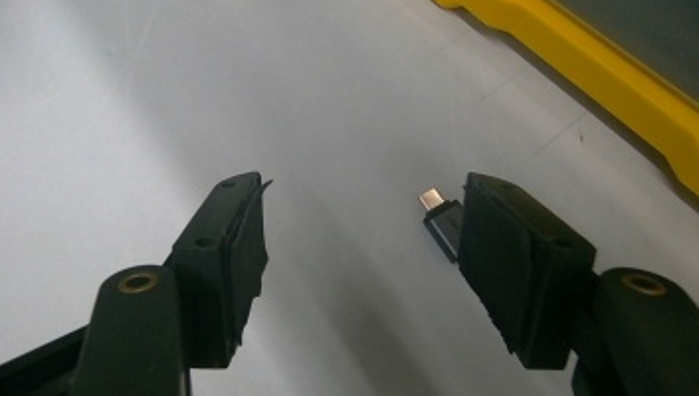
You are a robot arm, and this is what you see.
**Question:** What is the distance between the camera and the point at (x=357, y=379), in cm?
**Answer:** Seen from the camera, the point at (x=357, y=379) lies at a depth of 13.7 centimeters.

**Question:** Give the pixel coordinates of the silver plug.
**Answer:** (x=440, y=222)

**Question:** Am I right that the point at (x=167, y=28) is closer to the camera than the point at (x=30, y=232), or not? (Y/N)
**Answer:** N

